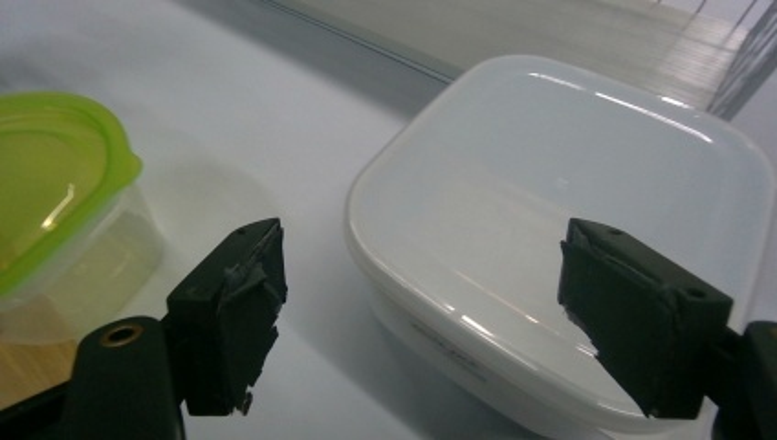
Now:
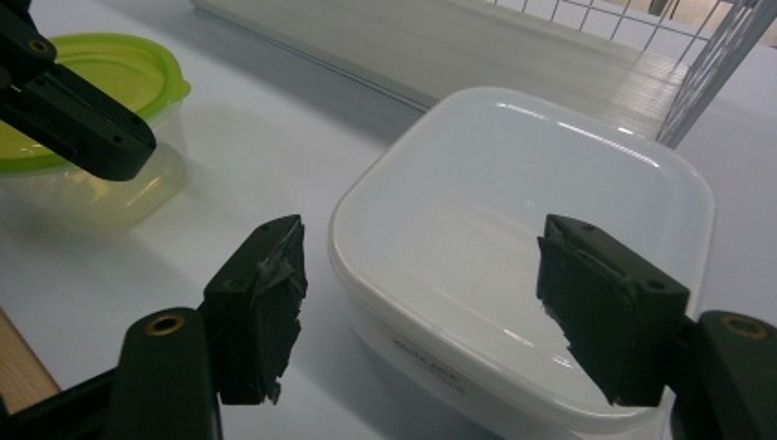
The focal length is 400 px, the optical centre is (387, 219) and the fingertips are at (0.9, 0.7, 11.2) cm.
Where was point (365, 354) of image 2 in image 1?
[383, 335]
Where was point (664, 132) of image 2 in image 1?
[717, 104]
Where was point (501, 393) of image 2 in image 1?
[523, 385]
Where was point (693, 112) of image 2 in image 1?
[755, 80]
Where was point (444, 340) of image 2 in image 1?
[464, 327]
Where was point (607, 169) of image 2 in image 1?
[650, 144]
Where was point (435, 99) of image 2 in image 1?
[457, 69]
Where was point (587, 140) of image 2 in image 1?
[628, 112]
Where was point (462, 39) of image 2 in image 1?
[489, 4]
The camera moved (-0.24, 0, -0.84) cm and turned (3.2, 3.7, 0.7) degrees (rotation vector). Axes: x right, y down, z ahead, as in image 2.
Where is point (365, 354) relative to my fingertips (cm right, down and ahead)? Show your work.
Same point in image 1: (383, 335)
Lens distortion: small
With the camera's turn undone = (383, 335) rotated by (-3.2, -3.7, -0.7) degrees = (358, 360)
Disparity in x = 358 - 365 = -7 px, too small to triangulate
Depth ~ 17.4 cm
Right of the camera = (x - centre x) * depth / focal length = (365 - 387) * 17.4 / 400 = -1.0 cm
Down from the camera = (y - centre y) * depth / focal length = (354 - 219) * 17.4 / 400 = 5.9 cm
Offset = (right, down, depth) - fingertips = (-1.0, 5.9, 17.4) - (0.9, 0.7, 11.2) = (-1.9, 5.2, 6.2) cm
Between the fingers? no
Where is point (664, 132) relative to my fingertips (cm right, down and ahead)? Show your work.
Same point in image 1: (717, 104)
Lens distortion: small
With the camera's turn undone = (717, 104) rotated by (-3.2, -3.7, -0.7) degrees = (670, 129)
Disparity in x = 670 - 664 = 6 px, too small to triangulate
Depth ~ 23.8 cm
Right of the camera = (x - centre x) * depth / focal length = (664 - 387) * 23.8 / 400 = 16.5 cm
Down from the camera = (y - centre y) * depth / focal length = (132 - 219) * 23.8 / 400 = -5.2 cm
Offset = (right, down, depth) - fingertips = (16.5, -5.2, 23.8) - (0.9, 0.7, 11.2) = (15.6, -5.9, 12.6) cm
Between the fingers? no
